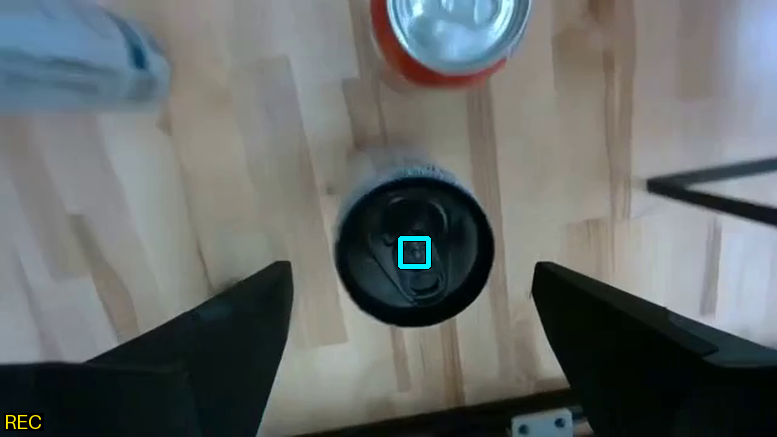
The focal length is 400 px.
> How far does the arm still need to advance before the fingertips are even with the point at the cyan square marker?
approximately 0.025 m
